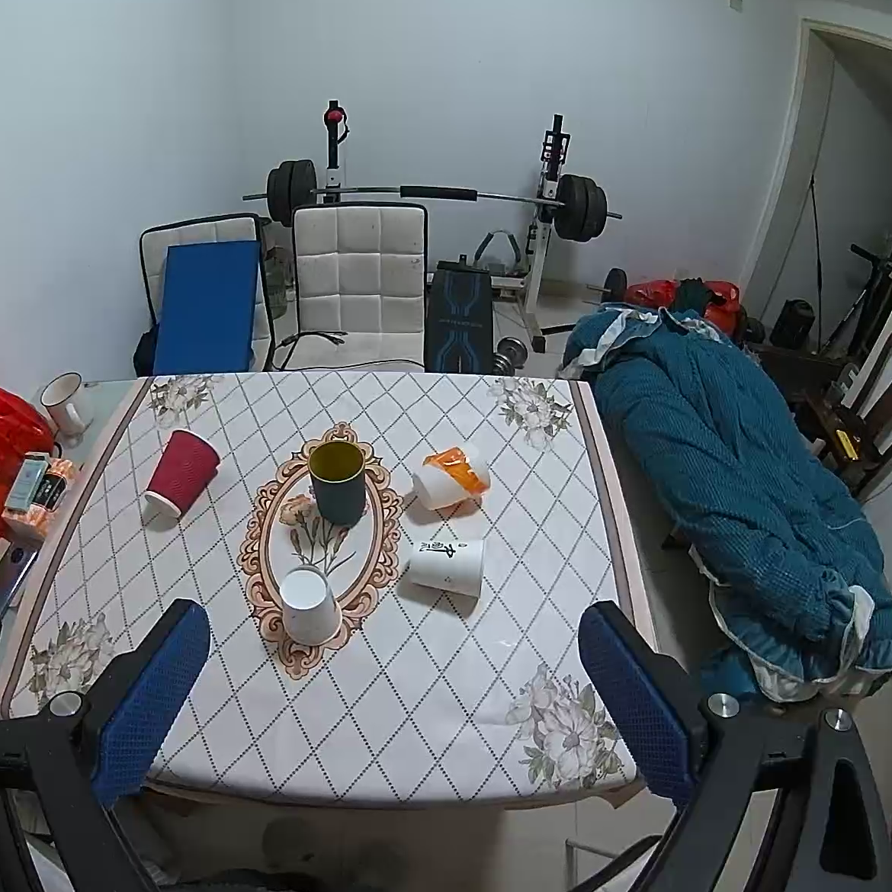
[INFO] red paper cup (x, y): (181, 473)
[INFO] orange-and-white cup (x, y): (451, 475)
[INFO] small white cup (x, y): (309, 604)
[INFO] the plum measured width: not visible
